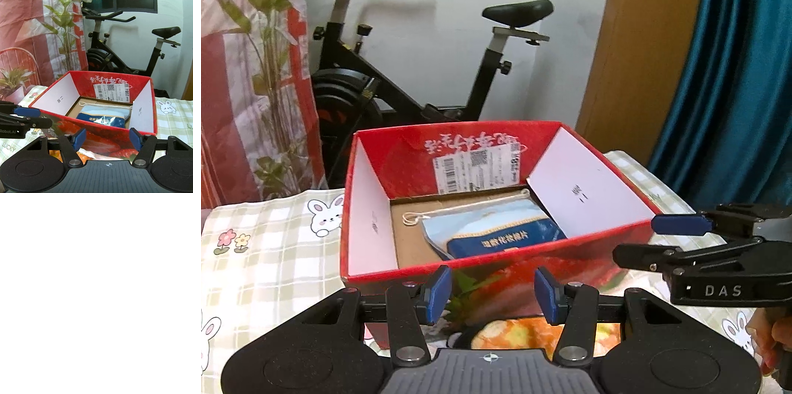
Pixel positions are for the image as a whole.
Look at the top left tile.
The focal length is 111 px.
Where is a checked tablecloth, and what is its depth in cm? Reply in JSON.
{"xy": [187, 118], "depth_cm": 34.4}
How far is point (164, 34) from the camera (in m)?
0.621
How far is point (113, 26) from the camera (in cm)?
103.3
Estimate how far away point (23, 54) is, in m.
0.446
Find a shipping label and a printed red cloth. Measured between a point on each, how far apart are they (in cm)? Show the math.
Shipping label: at (113, 92), depth: about 40.0 cm
Printed red cloth: at (31, 37), depth: about 44.7 cm
Difference in the image plane: about 58.9 cm
Depth difference = 44.7 - 40.0 = 4.7 cm
Straight-line distance = sqrt(difference in the image plane^2 + depth difference^2) = sqrt(58.9^2 + 4.7^2) = 59.1 cm
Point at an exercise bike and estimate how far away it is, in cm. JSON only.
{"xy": [115, 58], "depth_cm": 98.5}
